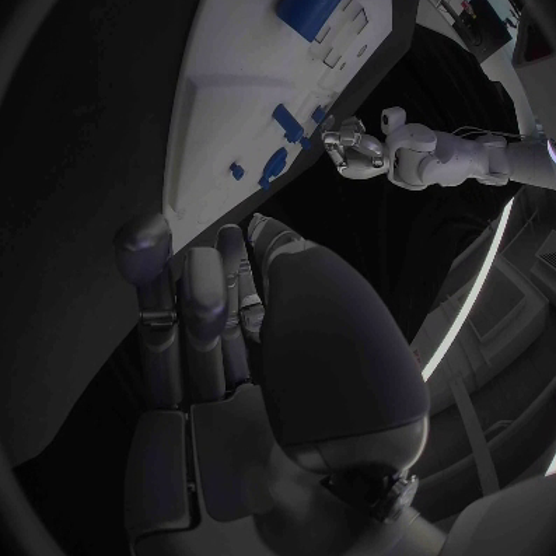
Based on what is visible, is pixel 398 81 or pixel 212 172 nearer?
pixel 212 172

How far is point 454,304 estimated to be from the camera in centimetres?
176.1

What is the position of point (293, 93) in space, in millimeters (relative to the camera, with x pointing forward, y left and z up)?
(174, -16, 168)

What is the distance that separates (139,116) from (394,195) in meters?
1.05

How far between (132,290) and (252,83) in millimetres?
263

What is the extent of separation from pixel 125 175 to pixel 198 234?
0.19 meters

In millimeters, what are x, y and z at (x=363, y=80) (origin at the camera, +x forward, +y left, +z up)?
(341, -211, 398)

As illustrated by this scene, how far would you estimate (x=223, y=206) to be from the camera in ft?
1.00

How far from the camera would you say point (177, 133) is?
0.12m

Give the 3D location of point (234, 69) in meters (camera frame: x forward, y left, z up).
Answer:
(0.101, 0.033, 0.119)

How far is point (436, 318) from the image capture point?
182.6 cm

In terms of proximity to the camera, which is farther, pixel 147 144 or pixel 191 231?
pixel 191 231

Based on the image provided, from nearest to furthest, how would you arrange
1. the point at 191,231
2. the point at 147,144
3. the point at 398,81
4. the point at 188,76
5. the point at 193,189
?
the point at 188,76
the point at 147,144
the point at 193,189
the point at 191,231
the point at 398,81

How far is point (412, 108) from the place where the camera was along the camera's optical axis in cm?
71.5

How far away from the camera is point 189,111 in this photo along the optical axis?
0.10 metres

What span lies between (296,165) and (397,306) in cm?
89.9

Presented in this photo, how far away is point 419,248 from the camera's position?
911 millimetres

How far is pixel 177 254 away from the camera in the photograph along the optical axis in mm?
280

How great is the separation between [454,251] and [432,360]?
31.09 inches

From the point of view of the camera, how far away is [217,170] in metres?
0.18

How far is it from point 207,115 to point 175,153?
0.04 meters

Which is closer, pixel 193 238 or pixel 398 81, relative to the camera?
pixel 193 238

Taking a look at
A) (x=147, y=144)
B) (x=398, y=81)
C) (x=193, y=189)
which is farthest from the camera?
(x=398, y=81)
